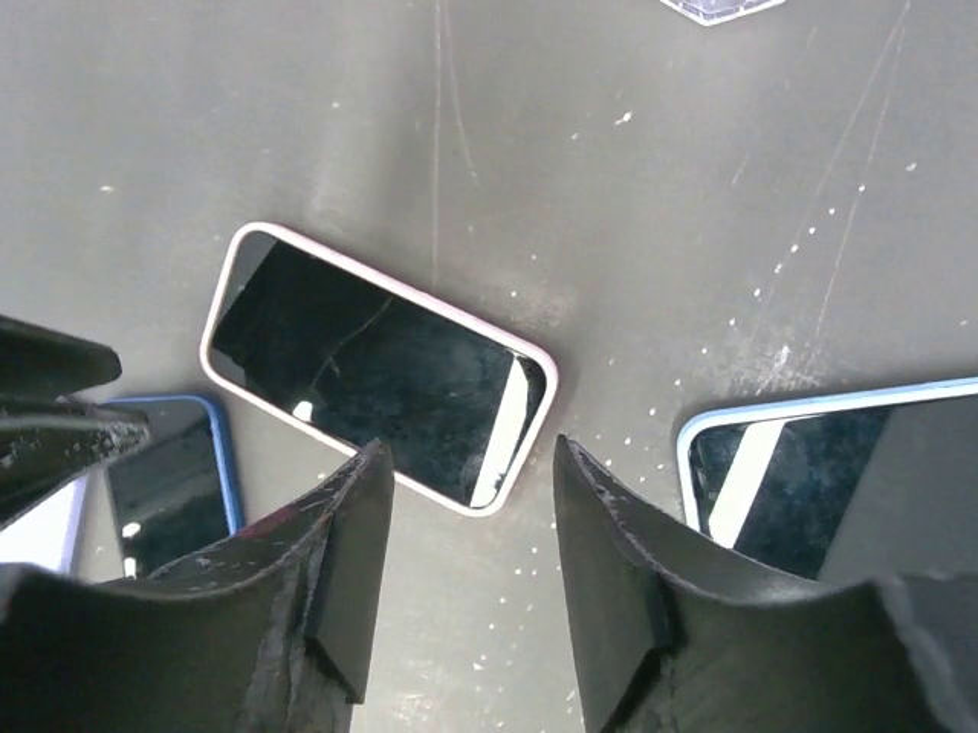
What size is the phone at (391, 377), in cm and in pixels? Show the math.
True size ≈ 15.1 cm
Endpoints: (217, 290), (530, 446)
Apparent size = √((530 - 217)² + (446 - 290)²) = 350 px
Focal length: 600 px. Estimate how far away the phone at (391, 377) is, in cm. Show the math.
Depth = focal length × true size / apparent size = 600 × 15.1 / 350 = 25.9 cm
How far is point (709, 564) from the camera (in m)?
0.076
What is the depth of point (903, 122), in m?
0.201
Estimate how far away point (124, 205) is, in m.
0.276
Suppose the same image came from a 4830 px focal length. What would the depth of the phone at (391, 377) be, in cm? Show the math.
Depth = focal length × true size / apparent size = 4830 × 15.1 / 350 = 208.4 cm
